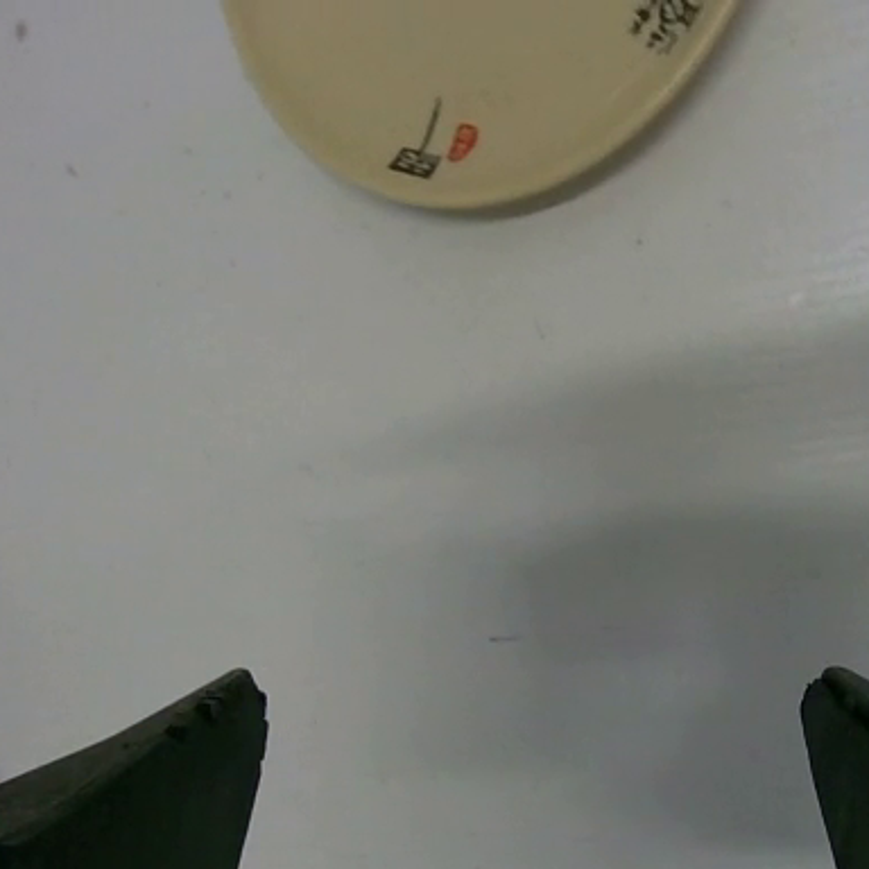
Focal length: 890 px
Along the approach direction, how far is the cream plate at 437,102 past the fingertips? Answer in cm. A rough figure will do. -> 16 cm along the approach axis.
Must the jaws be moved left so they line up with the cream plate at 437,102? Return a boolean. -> True
